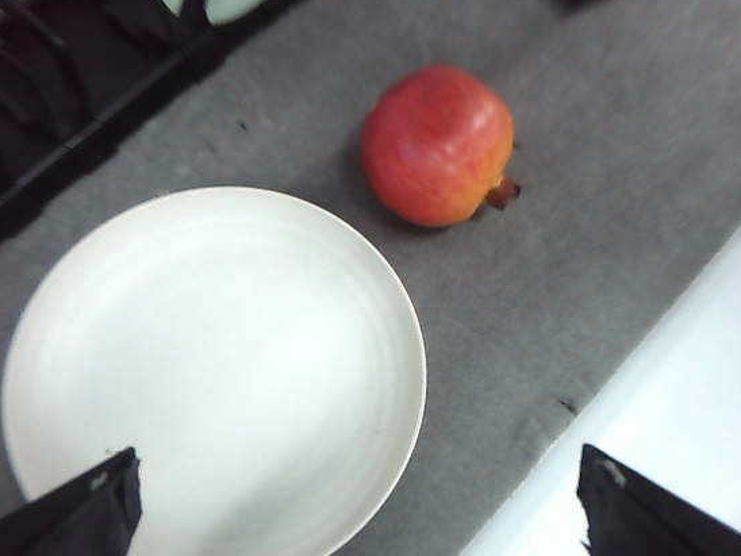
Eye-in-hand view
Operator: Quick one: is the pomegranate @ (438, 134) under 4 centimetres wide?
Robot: Nope.
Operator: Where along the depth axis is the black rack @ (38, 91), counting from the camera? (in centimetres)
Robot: 35.1 centimetres.
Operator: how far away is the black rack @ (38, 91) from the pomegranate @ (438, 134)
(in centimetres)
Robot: About 23.0 centimetres.
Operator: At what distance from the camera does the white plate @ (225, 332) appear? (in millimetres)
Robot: Around 330 millimetres.
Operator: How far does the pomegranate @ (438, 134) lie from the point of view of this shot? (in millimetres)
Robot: That's 301 millimetres.
